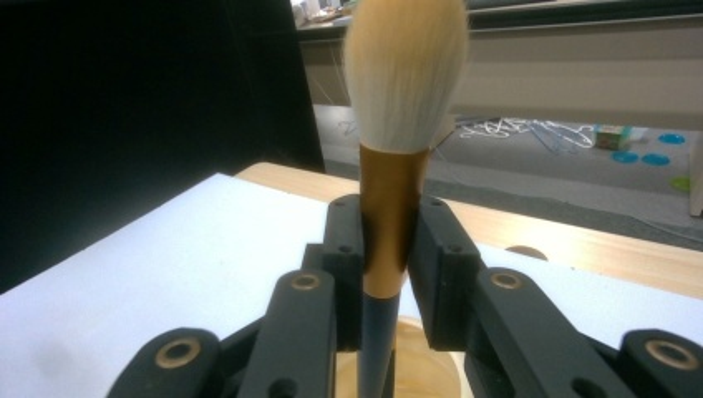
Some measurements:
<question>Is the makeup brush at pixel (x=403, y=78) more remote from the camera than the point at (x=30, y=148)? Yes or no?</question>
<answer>no</answer>
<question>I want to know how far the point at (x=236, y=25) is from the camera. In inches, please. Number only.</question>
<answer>47.1</answer>
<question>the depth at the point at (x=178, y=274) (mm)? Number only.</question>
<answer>445</answer>
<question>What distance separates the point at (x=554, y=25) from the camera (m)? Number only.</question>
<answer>1.292</answer>
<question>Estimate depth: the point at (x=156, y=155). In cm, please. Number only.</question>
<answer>106.1</answer>
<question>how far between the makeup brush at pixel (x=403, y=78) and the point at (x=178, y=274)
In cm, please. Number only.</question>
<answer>45.2</answer>
